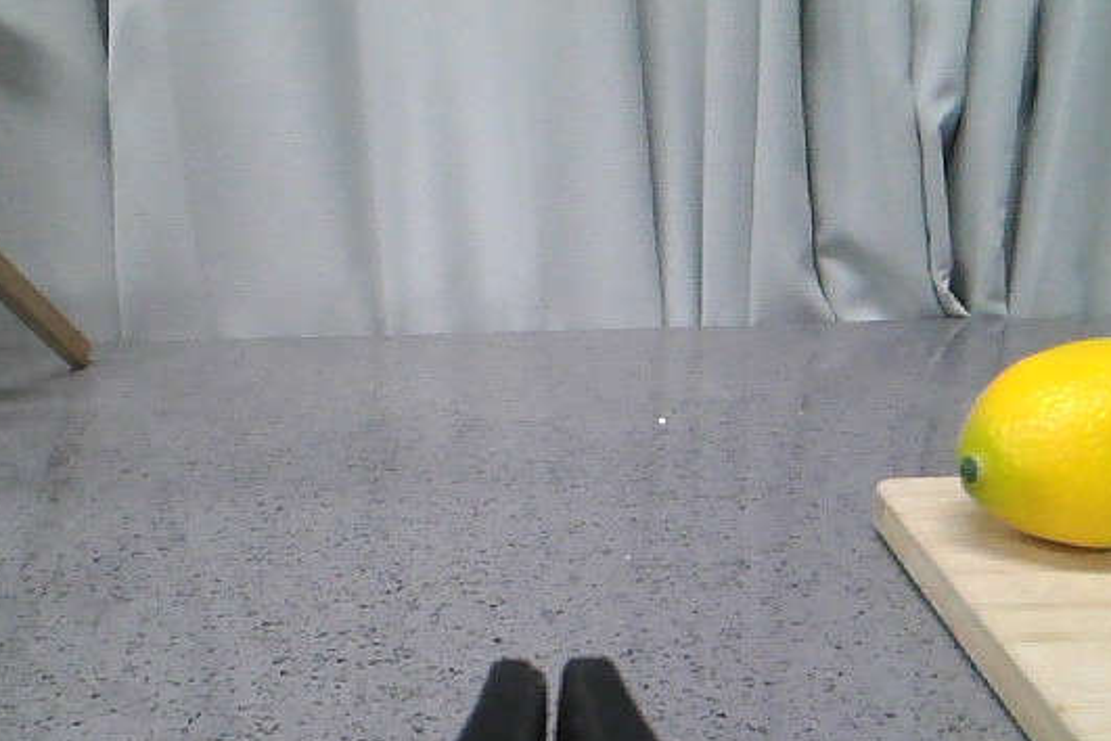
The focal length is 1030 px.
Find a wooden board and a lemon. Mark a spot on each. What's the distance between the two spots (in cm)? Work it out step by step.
Wooden board: pixel (1093, 643), depth: about 28.0 cm
Lemon: pixel (1089, 444), depth: about 30.2 cm
Gap in the image plane: about 5.4 cm
Depth gap = 30.2 - 28.0 = 2.2 cm
Straight-line distance = sqrt(gap in the image plane^2 + depth gap^2) = sqrt(5.4^2 + 2.2^2) = 5.8 cm
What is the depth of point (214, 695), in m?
0.303
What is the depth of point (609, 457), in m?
0.478
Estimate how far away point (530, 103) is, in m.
0.666
